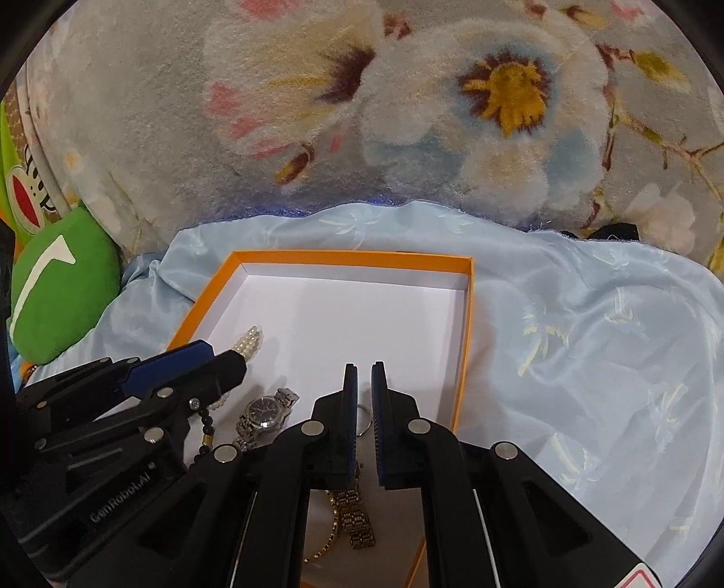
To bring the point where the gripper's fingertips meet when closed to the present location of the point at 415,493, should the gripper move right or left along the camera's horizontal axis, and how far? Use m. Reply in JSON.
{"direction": "right", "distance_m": 0.025}

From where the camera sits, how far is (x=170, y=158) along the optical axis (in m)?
0.23

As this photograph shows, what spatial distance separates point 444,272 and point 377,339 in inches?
2.48

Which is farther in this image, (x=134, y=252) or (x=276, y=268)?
(x=134, y=252)

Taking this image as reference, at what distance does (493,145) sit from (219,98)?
238mm

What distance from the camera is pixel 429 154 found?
20.2 cm

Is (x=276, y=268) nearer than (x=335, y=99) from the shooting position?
No

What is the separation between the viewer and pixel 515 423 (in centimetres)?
12.6

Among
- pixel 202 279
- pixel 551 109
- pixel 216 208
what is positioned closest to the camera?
pixel 551 109

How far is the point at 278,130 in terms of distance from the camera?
0.20 m

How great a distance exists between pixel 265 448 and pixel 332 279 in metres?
0.16

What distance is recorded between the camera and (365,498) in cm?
11.8

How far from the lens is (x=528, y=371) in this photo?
14.3 centimetres

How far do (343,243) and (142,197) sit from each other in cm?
31.4

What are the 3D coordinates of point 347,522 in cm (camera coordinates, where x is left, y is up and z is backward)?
(0.8, -10.8, -10.7)

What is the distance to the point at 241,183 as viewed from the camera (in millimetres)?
259

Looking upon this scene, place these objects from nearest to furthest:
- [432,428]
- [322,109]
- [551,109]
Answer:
[432,428] → [551,109] → [322,109]

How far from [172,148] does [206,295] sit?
0.18 m

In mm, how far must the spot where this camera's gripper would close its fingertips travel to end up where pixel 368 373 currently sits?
37

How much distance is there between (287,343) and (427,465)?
14.8 centimetres

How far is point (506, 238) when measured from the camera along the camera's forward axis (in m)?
0.18

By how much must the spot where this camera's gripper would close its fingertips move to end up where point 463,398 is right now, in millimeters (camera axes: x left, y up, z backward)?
(-55, -17, -15)

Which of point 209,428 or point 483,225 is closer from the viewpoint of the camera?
point 209,428

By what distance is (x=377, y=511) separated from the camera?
113mm

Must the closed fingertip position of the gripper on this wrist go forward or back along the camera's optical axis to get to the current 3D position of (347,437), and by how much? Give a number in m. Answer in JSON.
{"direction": "back", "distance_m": 0.052}

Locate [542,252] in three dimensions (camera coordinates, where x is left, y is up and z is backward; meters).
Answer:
(-0.128, 0.037, -0.169)

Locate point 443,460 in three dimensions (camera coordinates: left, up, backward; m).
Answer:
(-0.021, -0.042, -0.065)
